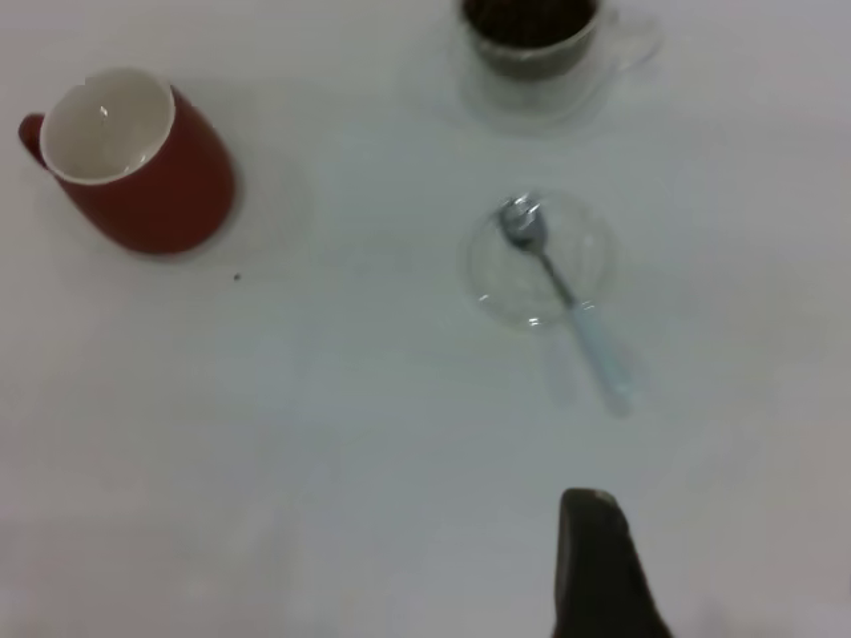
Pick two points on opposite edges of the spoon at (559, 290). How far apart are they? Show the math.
Physical size ≈ 13.4 cm
Edges: (513, 199), (612, 396)
Size in pixels = √((612 - 513)² + (396 - 199)²) = 220 px
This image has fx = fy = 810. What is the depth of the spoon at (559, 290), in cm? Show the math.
Distance = focal length · physical size / size in pixels = 810 · 13.4 / 220 = 49.3 cm
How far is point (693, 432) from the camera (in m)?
0.427
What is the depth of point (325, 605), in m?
0.423
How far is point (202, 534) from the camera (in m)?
0.445
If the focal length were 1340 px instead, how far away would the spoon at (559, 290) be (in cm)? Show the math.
Distance = focal length · physical size / size in pixels = 1340 · 13.4 / 220 = 81.6 cm
